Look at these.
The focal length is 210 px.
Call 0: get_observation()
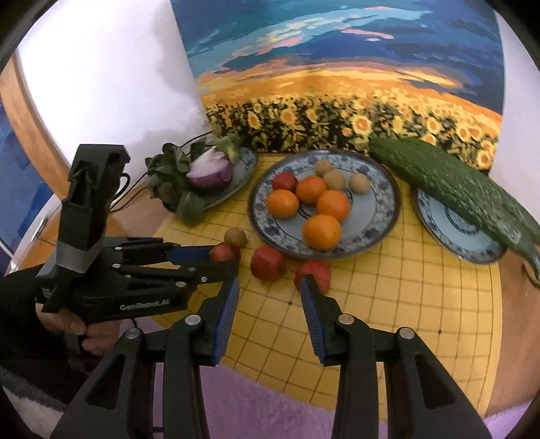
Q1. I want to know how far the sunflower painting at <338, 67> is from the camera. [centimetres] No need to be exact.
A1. 20 centimeters

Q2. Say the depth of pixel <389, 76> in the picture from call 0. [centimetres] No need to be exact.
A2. 17 centimeters

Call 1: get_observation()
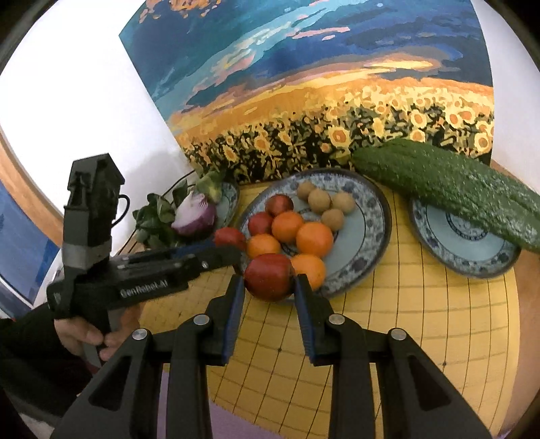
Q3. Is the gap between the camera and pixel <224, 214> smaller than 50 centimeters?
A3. yes

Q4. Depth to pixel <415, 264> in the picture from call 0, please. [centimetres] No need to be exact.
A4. 16 centimeters

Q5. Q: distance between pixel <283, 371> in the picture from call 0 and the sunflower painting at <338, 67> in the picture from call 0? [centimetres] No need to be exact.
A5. 33 centimeters

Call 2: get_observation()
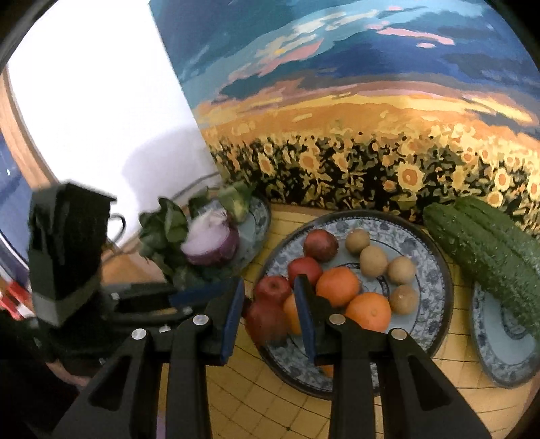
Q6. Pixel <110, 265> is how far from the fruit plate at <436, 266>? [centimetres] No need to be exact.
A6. 61 centimeters

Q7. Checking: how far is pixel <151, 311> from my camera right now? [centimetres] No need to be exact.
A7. 15 centimeters

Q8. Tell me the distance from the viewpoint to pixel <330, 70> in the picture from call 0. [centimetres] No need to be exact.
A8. 20 centimeters

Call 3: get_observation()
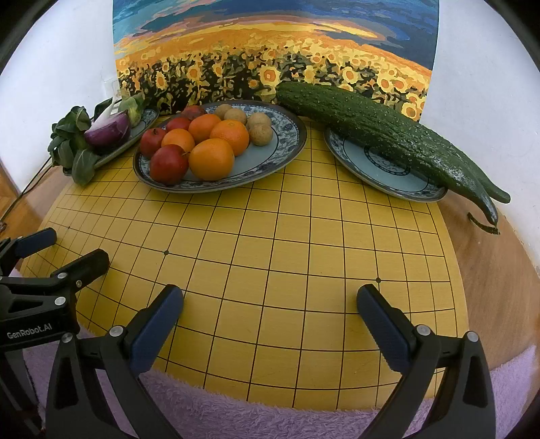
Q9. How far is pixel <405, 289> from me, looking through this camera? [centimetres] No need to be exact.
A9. 11 centimeters

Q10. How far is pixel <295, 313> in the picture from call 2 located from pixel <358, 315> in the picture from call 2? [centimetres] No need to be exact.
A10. 5 centimeters

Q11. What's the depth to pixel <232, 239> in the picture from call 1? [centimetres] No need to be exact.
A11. 19 centimeters

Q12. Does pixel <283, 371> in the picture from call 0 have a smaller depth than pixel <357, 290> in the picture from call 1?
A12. yes

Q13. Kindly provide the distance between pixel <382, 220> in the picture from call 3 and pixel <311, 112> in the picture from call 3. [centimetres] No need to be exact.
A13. 13 centimeters

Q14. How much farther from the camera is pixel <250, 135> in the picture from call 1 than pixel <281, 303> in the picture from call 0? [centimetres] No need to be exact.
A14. 10 centimeters

